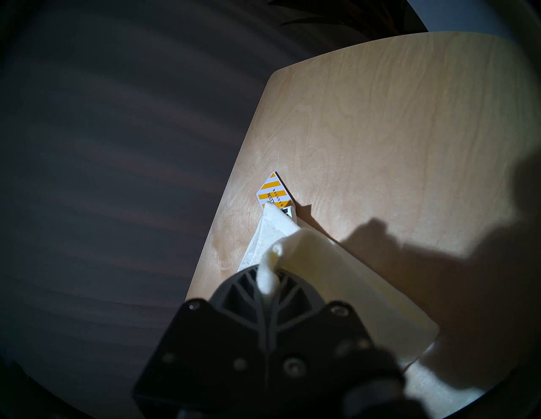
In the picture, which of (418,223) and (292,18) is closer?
(418,223)

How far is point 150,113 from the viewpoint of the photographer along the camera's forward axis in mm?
694

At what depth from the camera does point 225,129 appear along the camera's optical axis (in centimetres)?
83.2

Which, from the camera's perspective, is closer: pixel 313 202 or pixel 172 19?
pixel 313 202

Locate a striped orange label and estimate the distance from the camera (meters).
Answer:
[273, 190], 0.246 meters

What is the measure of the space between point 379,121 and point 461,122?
0.200ft

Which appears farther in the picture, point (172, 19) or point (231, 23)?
point (231, 23)

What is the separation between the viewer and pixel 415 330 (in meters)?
0.094

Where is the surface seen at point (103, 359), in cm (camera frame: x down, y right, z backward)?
(93.2, -101.1, -99.1)

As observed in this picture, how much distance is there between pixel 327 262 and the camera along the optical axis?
133mm

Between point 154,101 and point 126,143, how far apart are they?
185 millimetres

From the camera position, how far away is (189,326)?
64 mm

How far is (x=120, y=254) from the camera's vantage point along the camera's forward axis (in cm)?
85.3

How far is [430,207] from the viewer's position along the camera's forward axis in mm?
110

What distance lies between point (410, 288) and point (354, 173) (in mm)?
92

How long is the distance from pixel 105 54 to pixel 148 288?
40.23 inches

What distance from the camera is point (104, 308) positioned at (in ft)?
2.968

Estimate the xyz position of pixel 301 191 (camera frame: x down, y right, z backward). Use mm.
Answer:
(-17, 35, -211)
